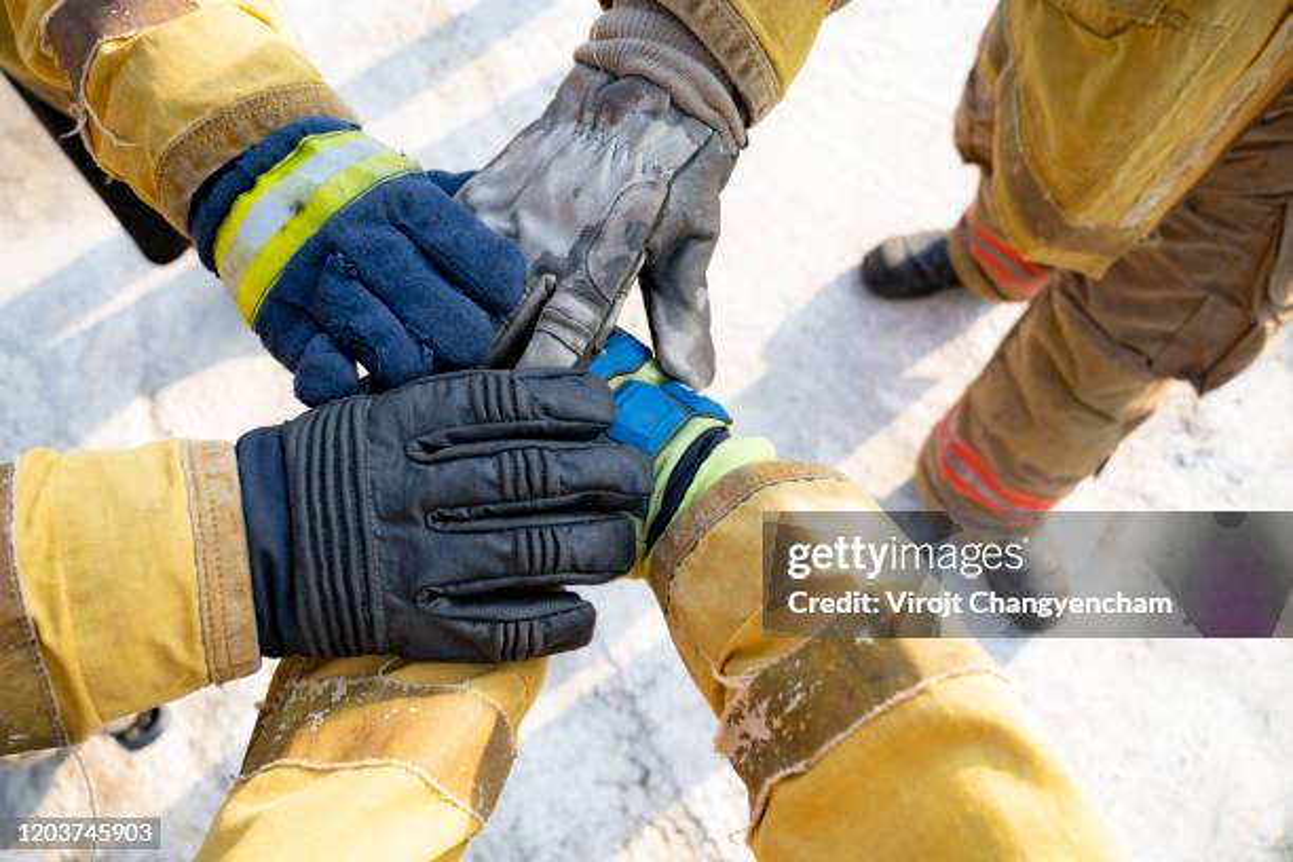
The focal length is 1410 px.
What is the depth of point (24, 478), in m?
0.83
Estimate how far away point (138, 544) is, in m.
0.83
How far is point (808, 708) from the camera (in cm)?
81.2
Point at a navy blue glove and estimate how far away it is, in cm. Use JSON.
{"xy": [355, 258], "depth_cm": 92.4}
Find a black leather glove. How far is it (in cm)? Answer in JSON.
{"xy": [442, 518], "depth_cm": 88.8}
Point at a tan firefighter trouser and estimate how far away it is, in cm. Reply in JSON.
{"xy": [1108, 328], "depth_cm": 121.1}
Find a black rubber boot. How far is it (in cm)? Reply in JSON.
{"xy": [909, 267], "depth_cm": 159.2}
